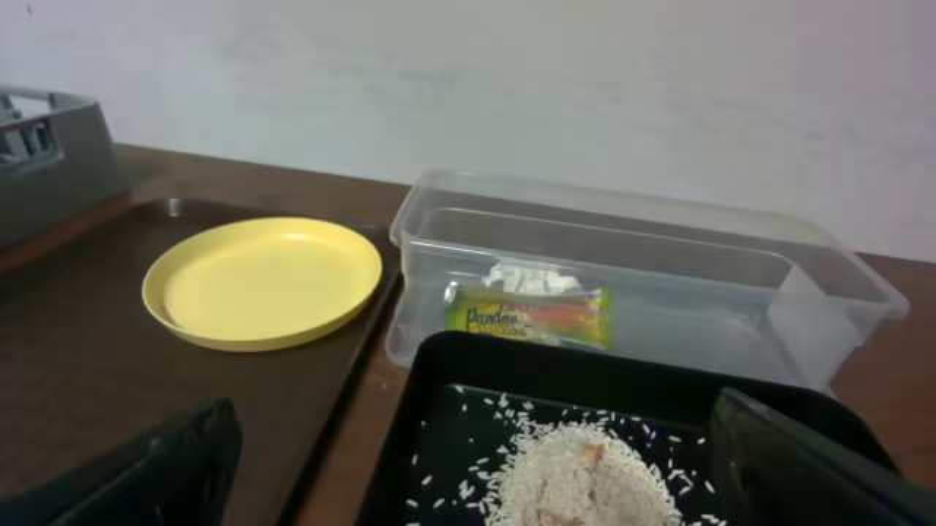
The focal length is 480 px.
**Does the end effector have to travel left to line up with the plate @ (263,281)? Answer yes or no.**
Yes.

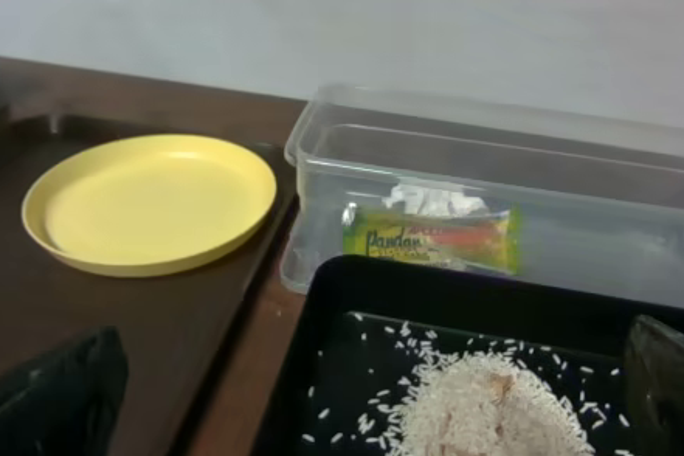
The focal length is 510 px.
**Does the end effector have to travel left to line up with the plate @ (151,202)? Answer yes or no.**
Yes.

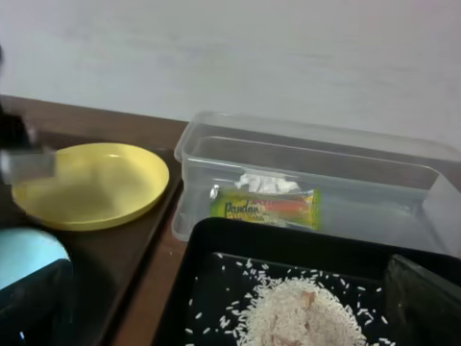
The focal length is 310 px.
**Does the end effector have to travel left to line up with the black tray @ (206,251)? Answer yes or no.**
Yes.

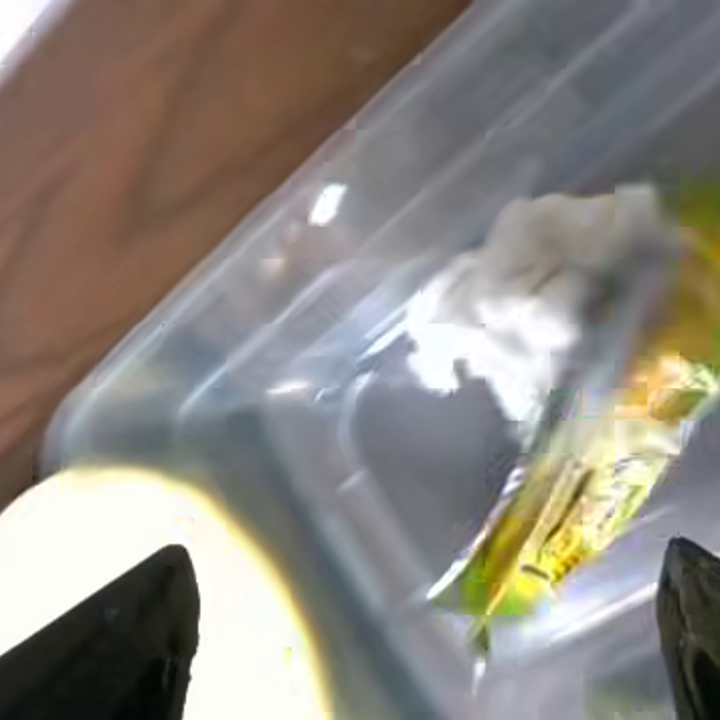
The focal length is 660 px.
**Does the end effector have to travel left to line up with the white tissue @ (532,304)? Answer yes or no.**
No.

